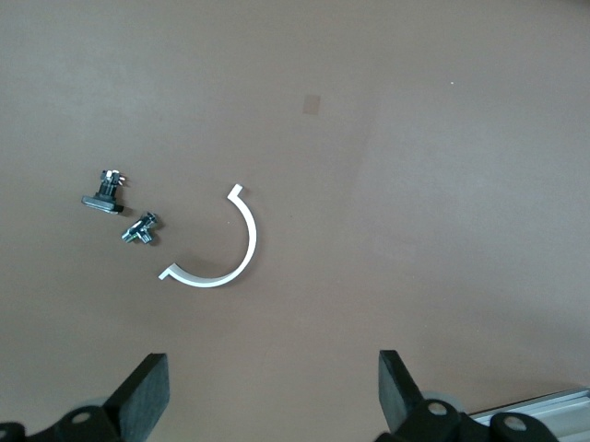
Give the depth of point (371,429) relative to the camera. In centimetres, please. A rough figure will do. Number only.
60

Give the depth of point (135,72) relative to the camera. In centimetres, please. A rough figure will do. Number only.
54

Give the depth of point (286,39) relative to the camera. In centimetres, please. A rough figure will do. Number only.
53

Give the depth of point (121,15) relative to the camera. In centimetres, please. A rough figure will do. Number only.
53

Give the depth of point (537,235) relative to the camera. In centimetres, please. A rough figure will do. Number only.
56

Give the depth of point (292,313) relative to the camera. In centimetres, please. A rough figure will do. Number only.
58

